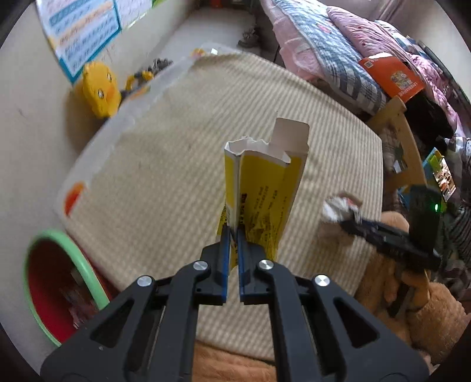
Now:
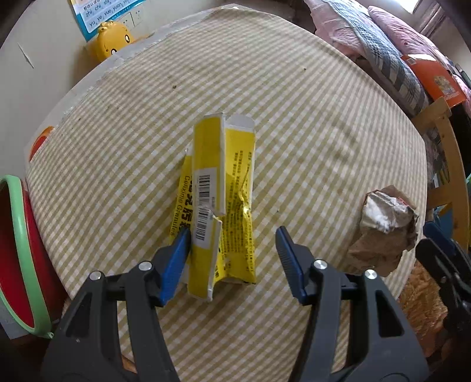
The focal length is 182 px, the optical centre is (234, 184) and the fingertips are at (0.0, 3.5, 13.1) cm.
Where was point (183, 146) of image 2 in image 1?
[210, 191]
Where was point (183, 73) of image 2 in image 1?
[192, 132]
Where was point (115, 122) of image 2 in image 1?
[152, 178]
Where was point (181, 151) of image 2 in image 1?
[210, 194]
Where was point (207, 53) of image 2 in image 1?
[205, 110]
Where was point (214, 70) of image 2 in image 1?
[214, 127]
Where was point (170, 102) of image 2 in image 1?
[191, 160]
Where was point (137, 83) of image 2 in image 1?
[157, 143]
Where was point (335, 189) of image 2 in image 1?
[306, 199]
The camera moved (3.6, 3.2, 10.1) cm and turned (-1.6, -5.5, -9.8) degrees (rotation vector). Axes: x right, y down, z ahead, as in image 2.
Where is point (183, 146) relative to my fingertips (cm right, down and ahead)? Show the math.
Same point in image 1: (210, 191)
Lens distortion: small
Without the rotation = (210, 191) rotated by (1.6, 5.5, 9.8) degrees = (227, 183)
Shift in x = 227 - 183 = 44 px
Pixels from centre = 227 - 234 = -7 px
Depth = (focal length × move right - pixels from centre × move ahead) / shift = (182 × 3.6 - (-7) × 10.1) / 44 = (655.2 - (-70.7)) / 44 = 725.9 / 44 = 16.5 cm
Right of the camera ≈ -4.9 cm
Down from the camera ≈ -3.6 cm
Offset = (right, down, depth) - fingertips = (-4.9, -3.6, 16.5) - (0.0, 3.5, 13.1) = (-4.9, -7.1, 3.4) cm
Would the fingertips close on that exact spot? no
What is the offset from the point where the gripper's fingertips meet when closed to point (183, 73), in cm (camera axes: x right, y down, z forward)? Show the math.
Same point in image 1: (192, 132)
Lens distortion: too large to triangulate
Estimated depth ≈ 18.0 cm
Right of the camera ≈ -6.0 cm
Down from the camera ≈ -13.2 cm
Offset = (right, down, depth) - fingertips = (-6.0, -13.2, 18.0) - (0.0, 3.5, 13.1) = (-6.0, -16.7, 4.9) cm
Would the fingertips close on that exact spot? no
